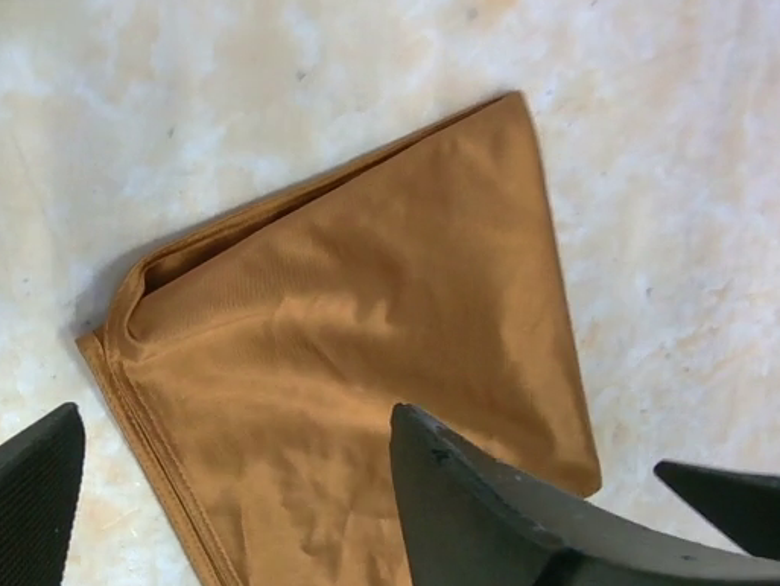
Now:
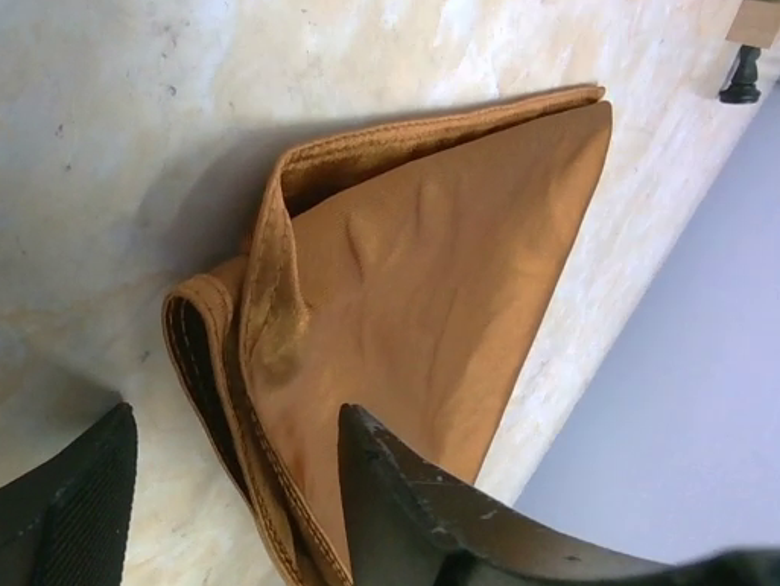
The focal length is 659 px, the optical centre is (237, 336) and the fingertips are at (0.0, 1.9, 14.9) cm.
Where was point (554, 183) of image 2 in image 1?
[492, 172]
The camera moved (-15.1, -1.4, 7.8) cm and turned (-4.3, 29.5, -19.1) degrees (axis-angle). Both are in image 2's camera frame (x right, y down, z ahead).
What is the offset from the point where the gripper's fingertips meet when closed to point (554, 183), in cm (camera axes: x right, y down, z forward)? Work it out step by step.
Same point in image 1: (492, 172)
Lens distortion: small
With the camera's turn undone = (492, 172) rotated by (4.3, -29.5, 19.1) degrees = (193, 166)
Parallax in x = 193 - 554 = -361 px
Pixels from centre = 193 - 237 = -44 px
Depth = (focal length × move right - pixels from centre × move ahead) / parallax = (659 × (-15.1) - (-44) × 7.8) / (-361) = (-9950.9 - (-343.2)) / (-361) = -9607.7 / (-361) = 26.6 cm
Right of the camera = (x - centre x) × depth / focal length = (554 - 237) × 26.6 / 659 = 12.8 cm
Down from the camera = (y - centre y) × depth / focal length = (183 - 336) × 26.6 / 659 = -6.2 cm
Offset = (right, down, depth) - fingertips = (12.8, -6.2, 26.6) - (0.0, 1.9, 14.9) = (12.8, -8.1, 11.7) cm
Between the fingers? no
